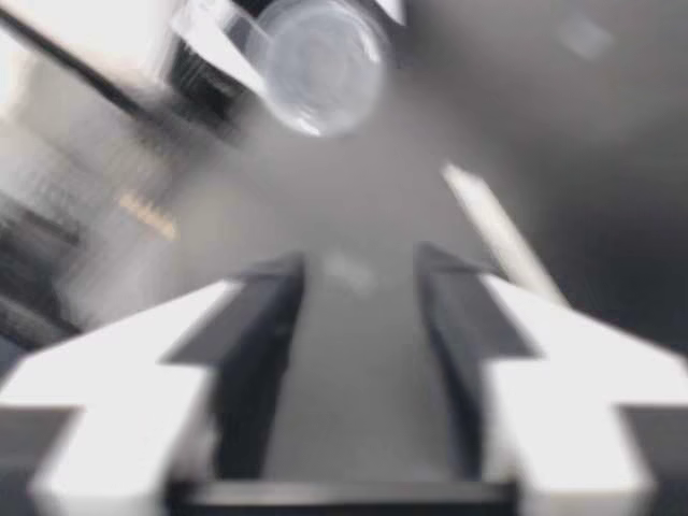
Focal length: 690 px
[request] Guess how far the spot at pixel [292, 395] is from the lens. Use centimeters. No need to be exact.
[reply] 49 cm.
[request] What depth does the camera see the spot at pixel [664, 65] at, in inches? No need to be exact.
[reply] 14 in.
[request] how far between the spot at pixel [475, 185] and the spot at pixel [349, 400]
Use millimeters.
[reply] 159 mm.
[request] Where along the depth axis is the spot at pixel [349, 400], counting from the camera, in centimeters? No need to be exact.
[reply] 44 cm.
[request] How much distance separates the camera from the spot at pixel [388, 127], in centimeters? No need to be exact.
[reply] 54 cm.
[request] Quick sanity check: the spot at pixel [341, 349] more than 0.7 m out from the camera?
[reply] Nope.
